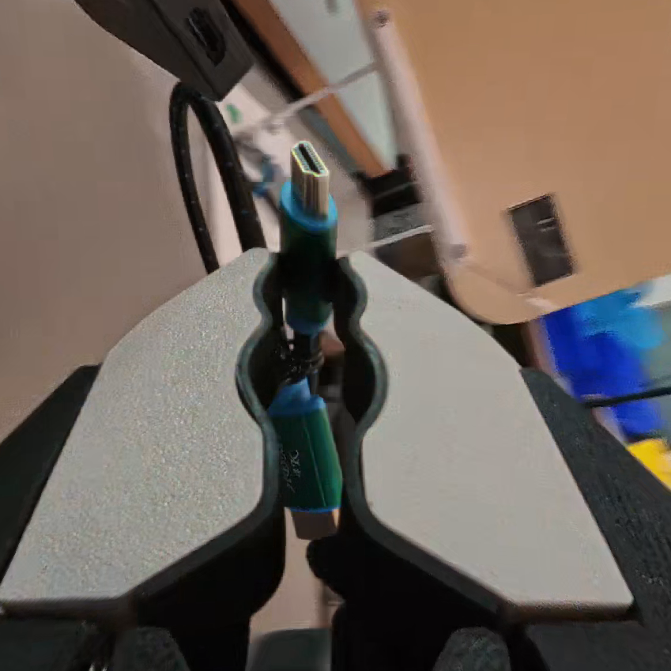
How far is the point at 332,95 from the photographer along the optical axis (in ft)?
2.35

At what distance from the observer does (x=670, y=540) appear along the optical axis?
7.3 centimetres

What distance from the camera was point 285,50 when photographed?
2.149 feet

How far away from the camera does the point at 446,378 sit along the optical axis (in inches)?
3.71

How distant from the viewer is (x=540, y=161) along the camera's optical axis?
0.51 m

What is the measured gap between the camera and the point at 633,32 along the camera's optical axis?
18.99 inches

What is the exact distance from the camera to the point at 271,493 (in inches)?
3.01

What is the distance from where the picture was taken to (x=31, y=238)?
336 millimetres

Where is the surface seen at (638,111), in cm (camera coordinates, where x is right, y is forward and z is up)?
(23.6, 49.5, 17.9)

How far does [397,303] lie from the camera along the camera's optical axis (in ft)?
0.36
